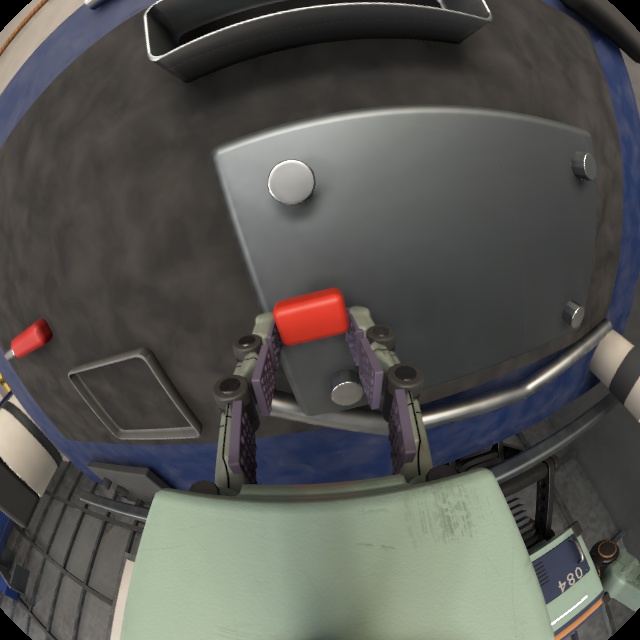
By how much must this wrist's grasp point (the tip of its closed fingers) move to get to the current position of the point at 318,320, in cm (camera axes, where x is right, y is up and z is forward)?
(0.2, 1.2, -1.7)

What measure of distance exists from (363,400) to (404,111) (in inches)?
7.54

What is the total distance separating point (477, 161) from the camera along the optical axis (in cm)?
11.1

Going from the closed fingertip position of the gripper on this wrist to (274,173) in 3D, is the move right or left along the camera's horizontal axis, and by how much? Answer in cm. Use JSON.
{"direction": "left", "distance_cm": 1.8}

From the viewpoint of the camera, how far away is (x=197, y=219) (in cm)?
16.1

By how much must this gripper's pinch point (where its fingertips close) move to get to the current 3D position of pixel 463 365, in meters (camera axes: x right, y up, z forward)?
(0.114, -0.023, 0.039)

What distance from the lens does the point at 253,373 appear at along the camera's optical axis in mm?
101

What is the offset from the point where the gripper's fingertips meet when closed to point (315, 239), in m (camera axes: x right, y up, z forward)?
(0.000, 0.054, -0.008)

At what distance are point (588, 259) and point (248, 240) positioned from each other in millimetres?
280

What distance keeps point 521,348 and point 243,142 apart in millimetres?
252

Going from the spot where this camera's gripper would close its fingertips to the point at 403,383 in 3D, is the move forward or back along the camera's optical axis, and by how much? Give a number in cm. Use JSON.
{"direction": "back", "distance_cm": 5.0}

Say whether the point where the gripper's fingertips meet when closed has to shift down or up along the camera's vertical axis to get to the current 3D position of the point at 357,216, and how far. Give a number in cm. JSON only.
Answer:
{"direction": "up", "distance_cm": 6.6}

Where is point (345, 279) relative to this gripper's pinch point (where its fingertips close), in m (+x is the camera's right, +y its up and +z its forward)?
(0.017, 0.034, 0.003)

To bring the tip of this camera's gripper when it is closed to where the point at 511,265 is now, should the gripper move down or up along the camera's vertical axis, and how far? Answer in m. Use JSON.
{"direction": "up", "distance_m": 0.049}

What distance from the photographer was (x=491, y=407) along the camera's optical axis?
24.5 cm

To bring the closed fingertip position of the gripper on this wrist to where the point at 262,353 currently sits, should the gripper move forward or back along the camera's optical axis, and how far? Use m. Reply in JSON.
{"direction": "back", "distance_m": 0.026}

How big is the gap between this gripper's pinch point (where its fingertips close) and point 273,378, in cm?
3.2

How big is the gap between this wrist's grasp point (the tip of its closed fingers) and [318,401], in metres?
0.067

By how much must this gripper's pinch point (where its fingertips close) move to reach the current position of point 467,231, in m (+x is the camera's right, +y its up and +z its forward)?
(0.090, 0.065, -0.008)

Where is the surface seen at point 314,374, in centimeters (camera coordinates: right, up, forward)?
(-0.4, -3.7, 17.3)
